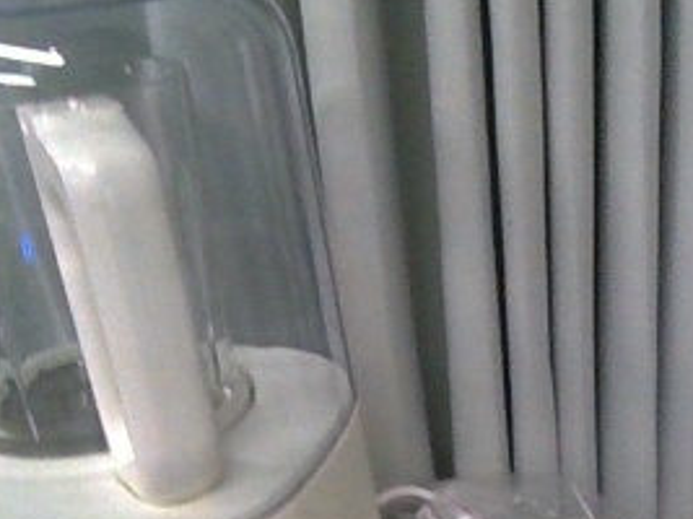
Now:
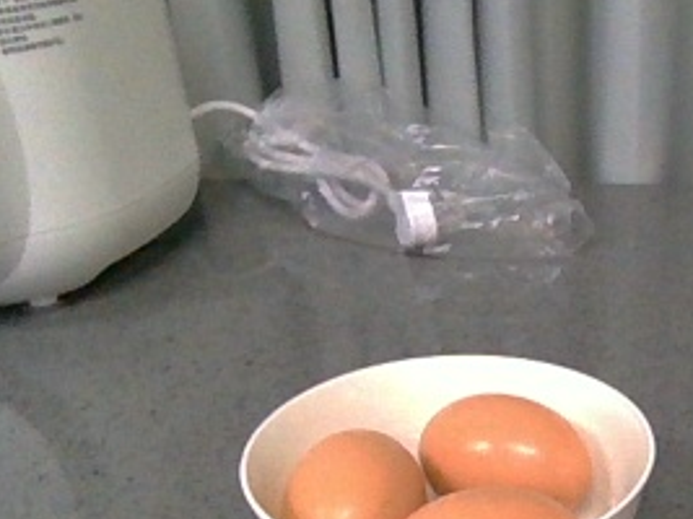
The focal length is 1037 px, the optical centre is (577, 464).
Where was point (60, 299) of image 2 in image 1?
out of view
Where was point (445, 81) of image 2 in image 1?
[624, 459]
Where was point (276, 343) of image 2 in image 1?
out of view
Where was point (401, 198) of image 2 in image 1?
out of view
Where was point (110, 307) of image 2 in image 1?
out of view
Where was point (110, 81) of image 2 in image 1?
out of view
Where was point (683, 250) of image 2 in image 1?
out of view
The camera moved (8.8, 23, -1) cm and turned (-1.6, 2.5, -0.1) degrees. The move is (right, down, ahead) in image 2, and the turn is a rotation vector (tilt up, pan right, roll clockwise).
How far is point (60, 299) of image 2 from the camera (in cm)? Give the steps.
In image 1: out of view, so can't triangulate
Depth ≈ 51.8 cm
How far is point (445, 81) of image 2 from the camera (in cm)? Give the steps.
In image 1: (624, 459)
Lens distortion: small
With the camera's turn undone = (624, 459) rotated by (1.6, -2.5, 0.1) degrees = (579, 430)
Parallax in y = 430 - 81 = 349 px
Pixels from centre = 430 - 464 = -34 px
Depth = (focal length · move down - pixels from centre · move ahead) / parallax = (1037 · 23 - (-34) · (-1)) / 349 = (23851 - 34) / 349 = 23817 / 349 = 68.2 cm
